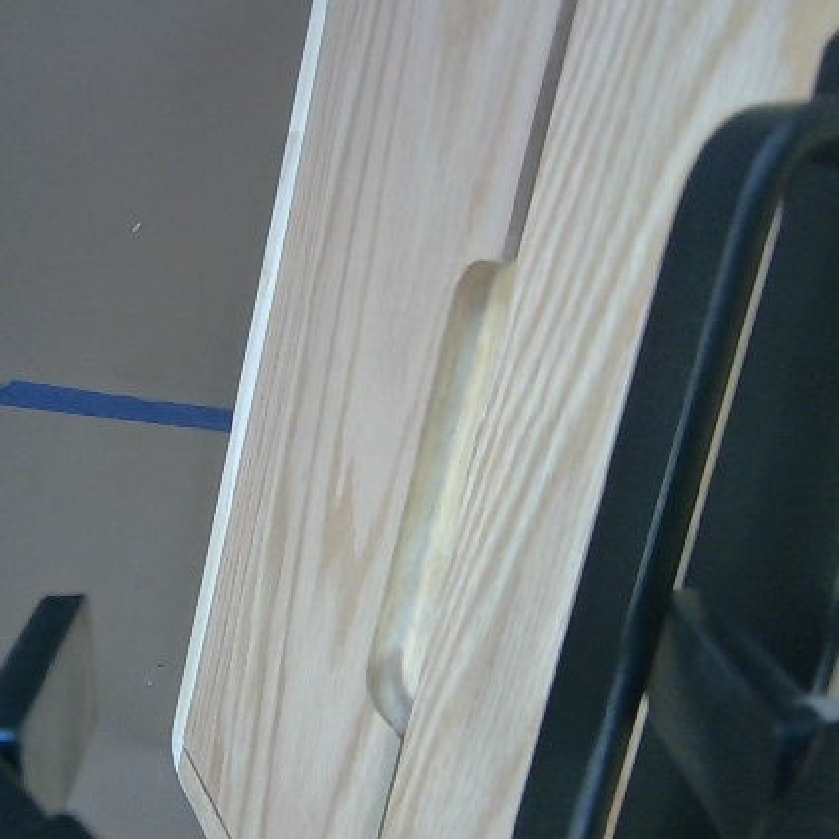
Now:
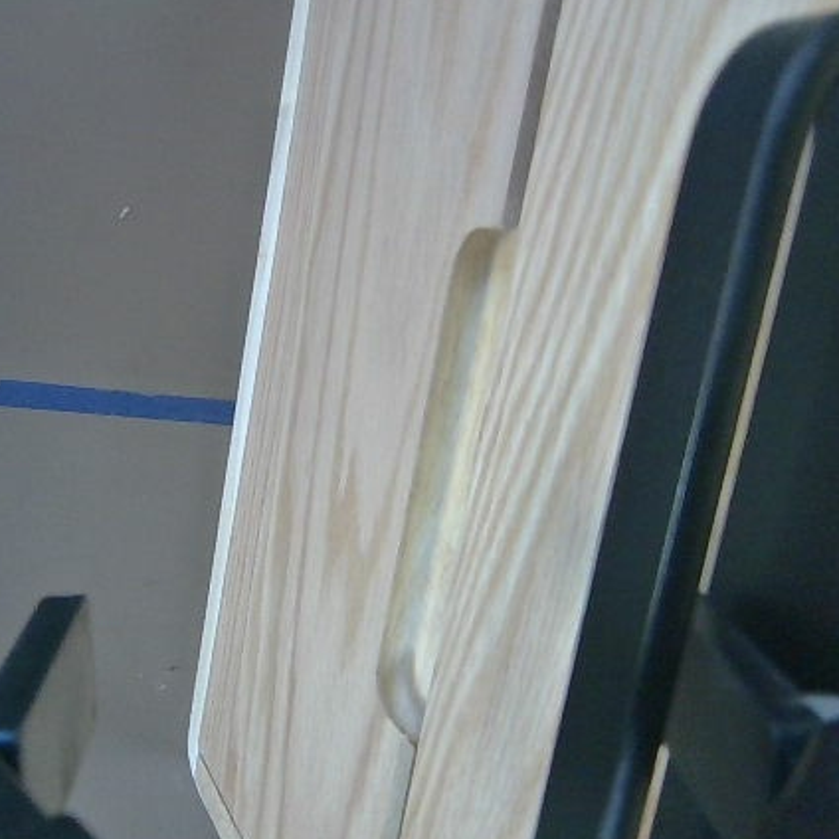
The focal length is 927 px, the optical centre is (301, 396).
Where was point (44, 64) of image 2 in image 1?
[68, 83]
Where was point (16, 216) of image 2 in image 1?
[35, 226]
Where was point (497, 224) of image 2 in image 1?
[496, 258]
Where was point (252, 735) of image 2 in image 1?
[239, 729]
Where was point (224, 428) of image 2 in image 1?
[222, 435]
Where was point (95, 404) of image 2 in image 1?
[100, 408]
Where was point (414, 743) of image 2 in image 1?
[400, 735]
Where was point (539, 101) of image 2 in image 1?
[539, 149]
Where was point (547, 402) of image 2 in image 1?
[537, 423]
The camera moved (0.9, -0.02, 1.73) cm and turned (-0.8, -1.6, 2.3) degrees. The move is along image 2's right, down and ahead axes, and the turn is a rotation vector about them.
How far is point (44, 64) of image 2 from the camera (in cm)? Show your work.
Match in image 1: (68, 83)
Lens distortion: small
With the camera's turn undone = (68, 83) rotated by (0.8, 1.6, -2.3) degrees = (82, 80)
Shift in x = 82 - 44 = 38 px
Pixels from centre = 82 - 301 = -219 px
Depth = (focal length × move right - pixels from centre × move ahead) / shift = (927 × 0.9 - (-219) × 1.73) / 38 = (834.3 - (-378.87)) / 38 = 1213.17 / 38 = 31.9 cm
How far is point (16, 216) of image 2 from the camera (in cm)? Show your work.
Match in image 1: (35, 226)
Lens distortion: small
With the camera's turn undone = (35, 226) rotated by (0.8, 1.6, -2.3) degrees = (55, 224)
Shift in x = 55 - 16 = 39 px
Pixels from centre = 55 - 301 = -246 px
Depth = (focal length × move right - pixels from centre × move ahead) / shift = (927 × 0.9 - (-246) × 1.73) / 39 = (834.3 - (-425.58)) / 39 = 1259.88 / 39 = 32.3 cm
